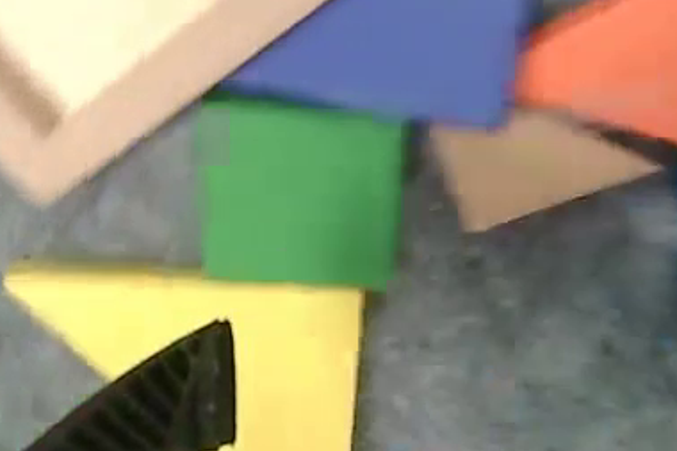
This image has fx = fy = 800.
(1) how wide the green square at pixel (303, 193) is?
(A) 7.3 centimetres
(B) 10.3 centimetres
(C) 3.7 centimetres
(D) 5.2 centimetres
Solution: (C)
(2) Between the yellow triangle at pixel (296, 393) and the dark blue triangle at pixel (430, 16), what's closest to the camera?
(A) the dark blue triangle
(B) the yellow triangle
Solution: (A)
